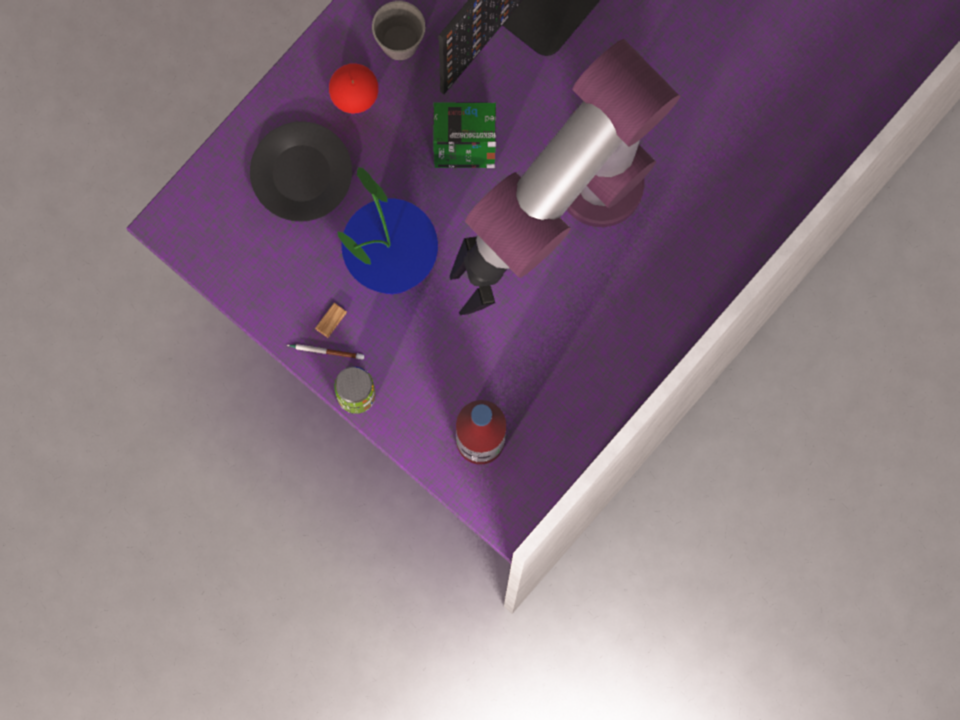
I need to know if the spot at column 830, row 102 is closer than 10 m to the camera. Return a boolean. True
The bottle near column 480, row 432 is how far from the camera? Depth: 4.6 m.
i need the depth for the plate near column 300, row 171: About 4.9 m from the camera.
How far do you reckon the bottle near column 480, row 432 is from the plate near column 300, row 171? I'd say 0.6 m.
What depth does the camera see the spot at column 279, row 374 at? It's roughly 5.6 m from the lens.
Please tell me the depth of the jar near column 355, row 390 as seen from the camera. I'd say 4.7 m.
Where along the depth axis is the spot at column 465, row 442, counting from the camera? 4.6 m.
